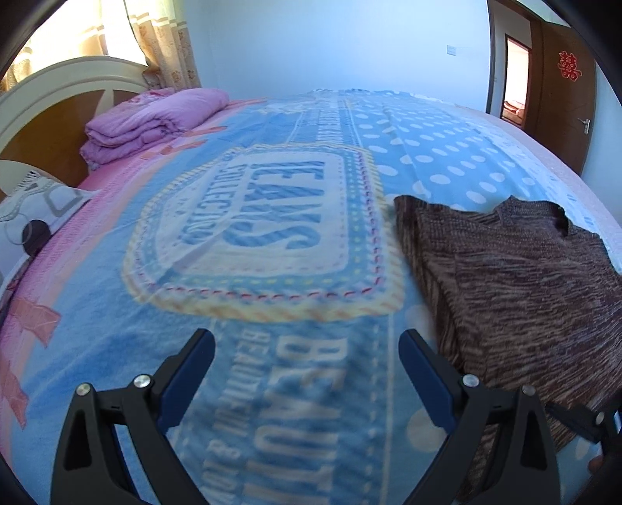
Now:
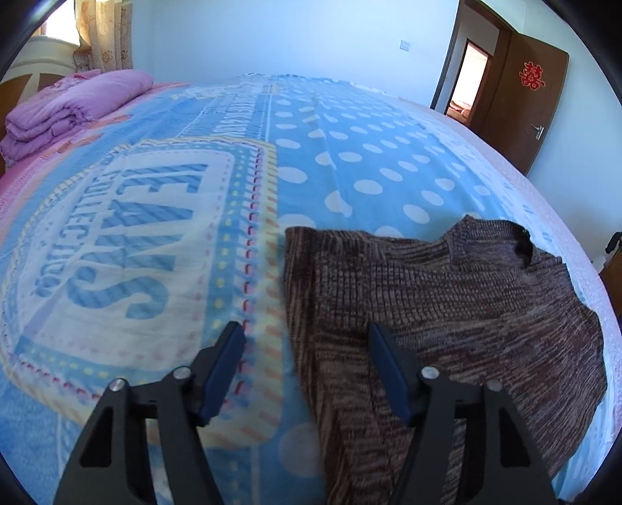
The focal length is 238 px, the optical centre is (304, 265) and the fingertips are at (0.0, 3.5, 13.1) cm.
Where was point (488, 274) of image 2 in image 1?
[528, 233]
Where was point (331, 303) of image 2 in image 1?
[428, 234]
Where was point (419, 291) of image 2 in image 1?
[480, 235]
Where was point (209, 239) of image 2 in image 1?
[342, 205]
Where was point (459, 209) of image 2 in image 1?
[508, 194]
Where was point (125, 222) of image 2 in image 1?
[267, 197]
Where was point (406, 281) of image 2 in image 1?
[471, 228]
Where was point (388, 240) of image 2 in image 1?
[457, 211]
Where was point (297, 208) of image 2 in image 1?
[396, 190]
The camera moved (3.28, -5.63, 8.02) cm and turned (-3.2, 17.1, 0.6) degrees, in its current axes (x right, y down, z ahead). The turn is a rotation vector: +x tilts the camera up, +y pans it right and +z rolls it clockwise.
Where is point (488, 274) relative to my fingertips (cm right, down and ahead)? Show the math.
Match in image 1: (528, 233)
Lens distortion: too large to triangulate
Depth ≈ 16.0 cm
Right of the camera ≈ 15.9 cm
Down from the camera ≈ 0.8 cm
Offset = (right, down, depth) − fingertips = (15.9, 0.8, 16.0) − (0.0, 3.5, 13.1) = (15.9, -2.7, 2.9) cm
Between the fingers? no
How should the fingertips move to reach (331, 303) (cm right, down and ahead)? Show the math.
Match in image 1: (428, 234)
Lens distortion: significant, but it mostly cancels in the depth
Corrected for the turn = (428, 234) rotated by (3.2, -17.1, -0.6) degrees = (348, 223)
Shift in y = 223 − 303 = -80 px
Pixels from centre = 223 − 265 = -42 px
Depth = (focal length × move down − pixels from centre × move ahead) ÷ shift = (238 × (-5.63) − (-42) × 8.02) ÷ (-80) = (-1339.94 − (-336.84)) ÷ (-80) = -1003.1 ÷ (-80) = 12.5 cm
Right of the camera = (x − centre x) × depth ÷ focal length = (331 − 304) × 12.5 ÷ 238 = 1.4 cm
Down from the camera = (y − centre y) × depth ÷ focal length = (303 − 265) × 12.5 ÷ 238 = 2.0 cm
Offset = (right, down, depth) − fingertips = (1.4, 2.0, 12.5) − (0.0, 3.5, 13.1) = (1.4, -1.5, -0.6) cm
Between the fingers? maybe
